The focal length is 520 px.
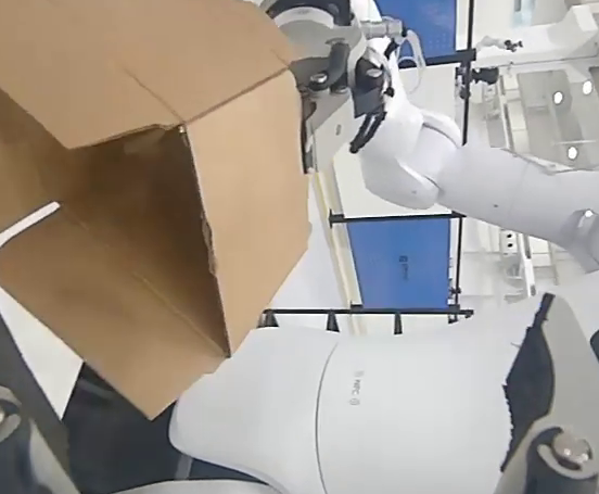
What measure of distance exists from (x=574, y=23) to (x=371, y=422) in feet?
21.23

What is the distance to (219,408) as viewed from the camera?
22.50 inches

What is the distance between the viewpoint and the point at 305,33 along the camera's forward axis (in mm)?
294

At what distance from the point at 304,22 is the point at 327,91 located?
0.07 metres

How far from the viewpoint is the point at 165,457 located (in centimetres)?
64.5

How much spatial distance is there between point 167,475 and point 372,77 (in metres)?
0.57

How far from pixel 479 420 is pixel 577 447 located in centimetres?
41.0

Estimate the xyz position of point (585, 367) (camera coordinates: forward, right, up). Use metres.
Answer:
(0.097, 0.054, -0.023)

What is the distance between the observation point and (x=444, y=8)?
3.23 meters

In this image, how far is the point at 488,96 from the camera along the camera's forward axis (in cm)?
595.6

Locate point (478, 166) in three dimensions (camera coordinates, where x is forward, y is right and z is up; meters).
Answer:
(0.588, 0.198, 0.089)

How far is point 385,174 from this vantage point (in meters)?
0.60

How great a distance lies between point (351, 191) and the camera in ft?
14.48

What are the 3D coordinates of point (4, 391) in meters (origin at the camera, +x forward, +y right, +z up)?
(0.078, -0.046, -0.023)

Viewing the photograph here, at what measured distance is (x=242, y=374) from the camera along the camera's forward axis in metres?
0.58

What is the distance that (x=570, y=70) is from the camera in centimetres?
585.3
